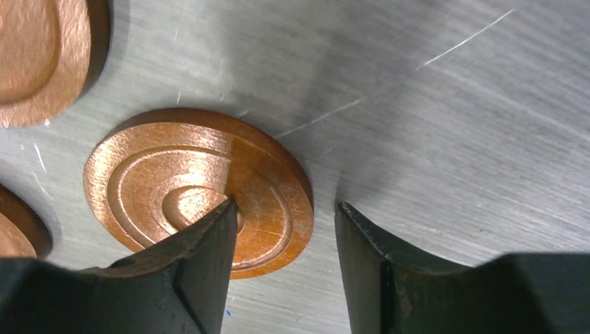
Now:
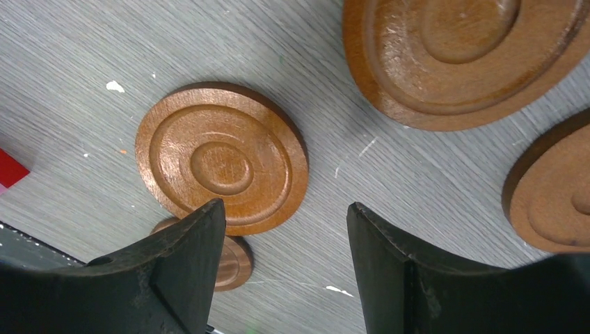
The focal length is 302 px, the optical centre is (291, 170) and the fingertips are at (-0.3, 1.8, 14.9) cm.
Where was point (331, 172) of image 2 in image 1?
[41, 195]
